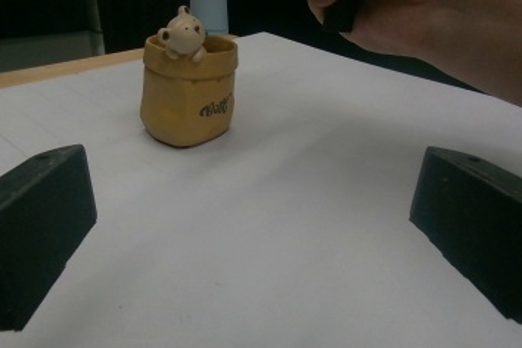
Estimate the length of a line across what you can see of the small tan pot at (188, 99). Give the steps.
True size: about 7.1 cm
Edges: (185, 147), (190, 58)
Size in pixels = sqrt((190 - 185)^2 + (147 - 58)^2) = 89 px
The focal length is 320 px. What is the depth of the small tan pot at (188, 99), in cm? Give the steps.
Distance = focal length * true size / size in pixels = 320 * 7.1 / 89 = 25.5 cm
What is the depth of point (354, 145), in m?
0.312
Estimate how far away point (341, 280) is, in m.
0.181
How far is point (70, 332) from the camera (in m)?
0.142
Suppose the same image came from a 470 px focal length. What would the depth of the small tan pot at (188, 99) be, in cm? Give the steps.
Distance = focal length * true size / size in pixels = 470 * 7.1 / 89 = 37.5 cm
